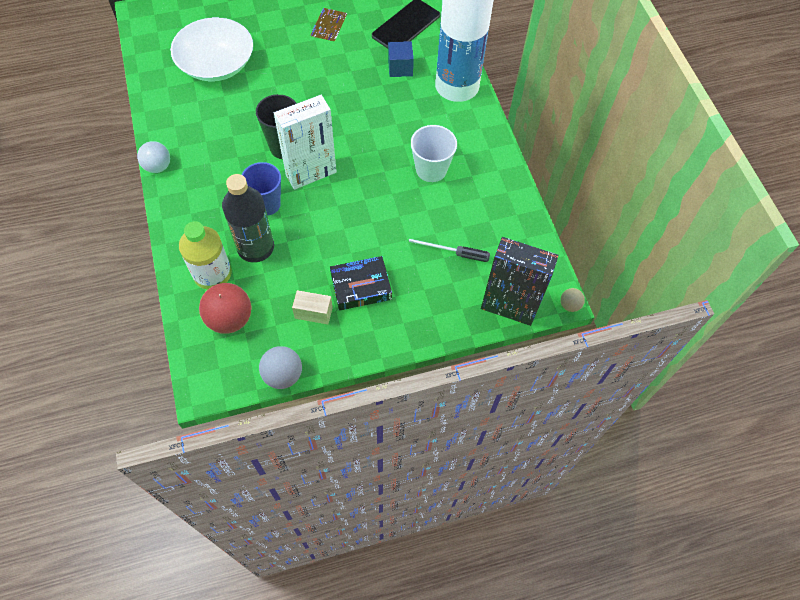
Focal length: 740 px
### does the bottle at (x=247, y=220) sit further than 0.84 m away from the lens
yes

### Is it the block at (x=312, y=307) or the spot at (x=413, y=6) that's closer to the camera?
It's the block at (x=312, y=307).

### Does the cup at (x=264, y=183) sit beyond the 0.93 m mark from the camera?
yes

### In terms of depth, which comes first from the camera: the spot at (x=473, y=44) or the spot at (x=270, y=373)?
The spot at (x=270, y=373) is nearer the lens.

### Estimate the distance between the camera and the bowl at (x=212, y=49). Use metres. A rough figure will do.
Roughly 1.5 m.

